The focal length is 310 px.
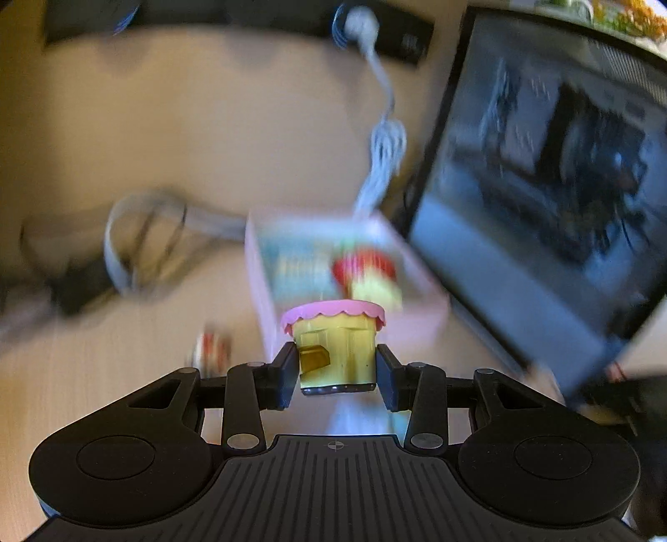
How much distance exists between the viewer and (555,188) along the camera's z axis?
276 millimetres

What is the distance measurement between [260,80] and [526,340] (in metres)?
0.445

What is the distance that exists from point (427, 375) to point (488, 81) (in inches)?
14.72

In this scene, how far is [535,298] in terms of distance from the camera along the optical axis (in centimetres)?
30.4

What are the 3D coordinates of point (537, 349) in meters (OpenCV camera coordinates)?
(0.239, 0.087, 0.305)

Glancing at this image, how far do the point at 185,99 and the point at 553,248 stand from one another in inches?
17.94

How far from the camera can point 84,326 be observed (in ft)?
0.876

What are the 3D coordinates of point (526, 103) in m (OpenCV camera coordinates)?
(0.216, -0.195, 0.263)

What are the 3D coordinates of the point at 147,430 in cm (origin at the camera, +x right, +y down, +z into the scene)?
(-4.5, 3.7, 5.7)

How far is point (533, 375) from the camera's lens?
0.302 metres

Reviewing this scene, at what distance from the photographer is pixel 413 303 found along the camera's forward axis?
1.151 feet

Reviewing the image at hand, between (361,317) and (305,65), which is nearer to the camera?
(361,317)

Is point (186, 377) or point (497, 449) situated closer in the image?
point (497, 449)

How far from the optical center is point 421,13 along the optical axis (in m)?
0.312

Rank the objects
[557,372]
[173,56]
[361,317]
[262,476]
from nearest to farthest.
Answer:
1. [262,476]
2. [361,317]
3. [173,56]
4. [557,372]

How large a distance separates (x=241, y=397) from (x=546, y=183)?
0.363 meters

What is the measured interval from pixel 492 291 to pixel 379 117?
0.957 ft

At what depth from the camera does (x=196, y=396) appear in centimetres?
8.2

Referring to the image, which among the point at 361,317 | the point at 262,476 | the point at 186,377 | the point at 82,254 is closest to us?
the point at 262,476

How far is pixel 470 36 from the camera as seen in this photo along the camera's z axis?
0.936 feet

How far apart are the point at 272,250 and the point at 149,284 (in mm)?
166

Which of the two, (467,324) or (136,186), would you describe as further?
(467,324)

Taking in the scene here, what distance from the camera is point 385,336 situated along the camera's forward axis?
1.035 feet
